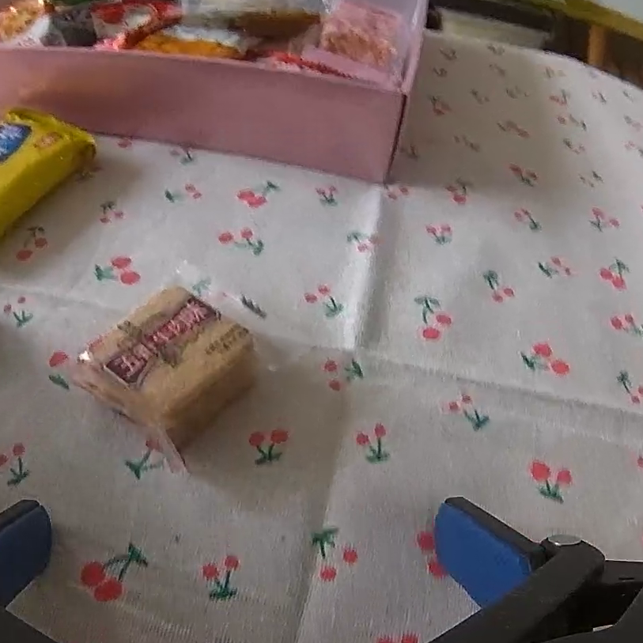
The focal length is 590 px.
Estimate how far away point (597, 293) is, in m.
0.196
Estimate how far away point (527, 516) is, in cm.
14.7
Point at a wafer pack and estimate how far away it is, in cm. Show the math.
Location: (168, 361)
Endpoints: (115, 325), (232, 404)
Size in the image = sqrt((232 - 115)^2 + (404 - 325)^2) = 141 px
Physical size: about 3.9 cm
Distance from the camera = focal length * physical size / size in the image = 590 * 3.9 / 141 = 16.3 cm
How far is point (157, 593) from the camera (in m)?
0.137
